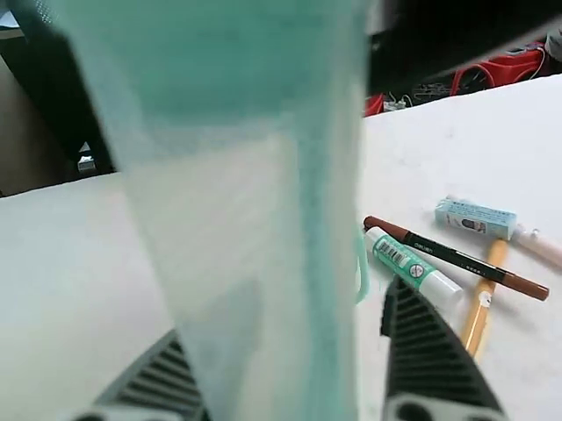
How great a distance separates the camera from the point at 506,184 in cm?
33.6

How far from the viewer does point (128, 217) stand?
1.070 feet

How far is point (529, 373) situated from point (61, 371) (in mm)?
266

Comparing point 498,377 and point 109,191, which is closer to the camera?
point 498,377

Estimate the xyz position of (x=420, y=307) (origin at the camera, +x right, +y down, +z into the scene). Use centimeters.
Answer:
(3.8, 2.6, 10.2)

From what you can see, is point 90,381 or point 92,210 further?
point 92,210

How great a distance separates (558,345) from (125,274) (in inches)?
10.90

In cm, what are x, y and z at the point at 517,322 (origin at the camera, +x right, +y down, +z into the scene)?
(14.6, 6.9, 23.9)

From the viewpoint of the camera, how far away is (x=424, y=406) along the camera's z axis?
0.070 m

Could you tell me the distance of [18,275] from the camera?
0.963 feet

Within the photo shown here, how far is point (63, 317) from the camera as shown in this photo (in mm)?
264

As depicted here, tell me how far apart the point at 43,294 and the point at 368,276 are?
0.740ft

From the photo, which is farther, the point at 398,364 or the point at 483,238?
the point at 483,238

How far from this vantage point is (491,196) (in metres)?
0.326

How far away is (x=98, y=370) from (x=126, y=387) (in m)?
0.184

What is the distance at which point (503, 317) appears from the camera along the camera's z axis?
0.242 metres

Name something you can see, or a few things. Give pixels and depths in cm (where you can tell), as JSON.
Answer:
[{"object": "blue eraser", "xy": [474, 218], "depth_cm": 29.3}, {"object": "teal see-through pouch", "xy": [238, 175]}, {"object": "yellow pencil", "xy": [482, 303], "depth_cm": 24.4}]

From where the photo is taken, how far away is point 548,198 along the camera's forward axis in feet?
1.051
